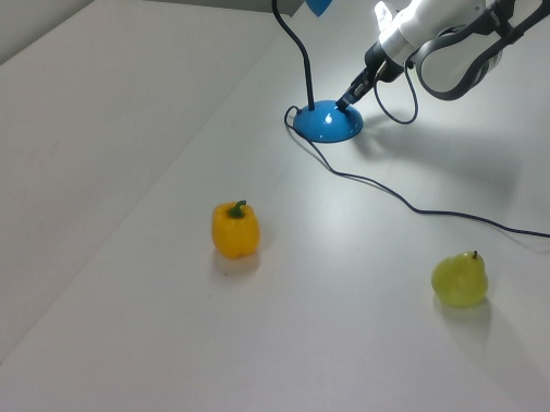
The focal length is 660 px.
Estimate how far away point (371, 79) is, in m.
1.20
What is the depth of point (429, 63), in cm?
102.1
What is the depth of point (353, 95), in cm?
120.5
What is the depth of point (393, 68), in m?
1.17
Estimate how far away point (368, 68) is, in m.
1.19
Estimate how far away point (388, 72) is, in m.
1.18
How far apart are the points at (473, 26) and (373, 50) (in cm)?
24.1
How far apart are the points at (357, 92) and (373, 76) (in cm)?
3.9
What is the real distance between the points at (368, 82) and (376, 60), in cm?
4.7
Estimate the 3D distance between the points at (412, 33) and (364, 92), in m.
0.17
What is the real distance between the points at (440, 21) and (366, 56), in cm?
16.7
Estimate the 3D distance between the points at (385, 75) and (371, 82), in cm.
2.8
